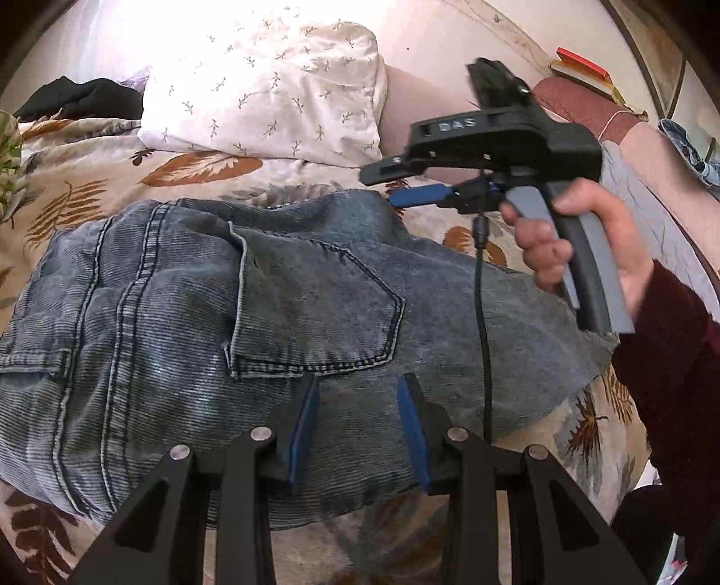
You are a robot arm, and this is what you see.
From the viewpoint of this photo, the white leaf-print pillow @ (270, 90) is 26.4cm away.
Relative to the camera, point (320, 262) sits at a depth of 17.8cm.
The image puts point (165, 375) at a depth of 9.2cm.
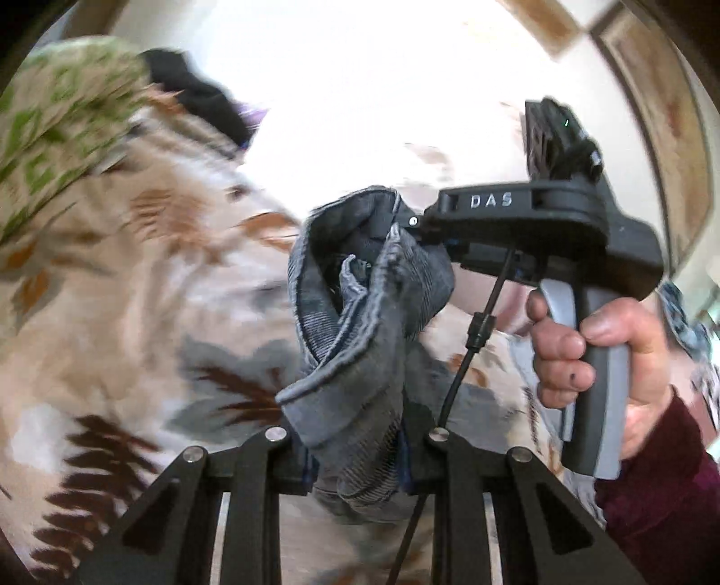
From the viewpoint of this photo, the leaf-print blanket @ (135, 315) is 14.9cm away.
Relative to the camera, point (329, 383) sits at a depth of 7.9cm.
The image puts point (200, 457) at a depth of 6.4cm.
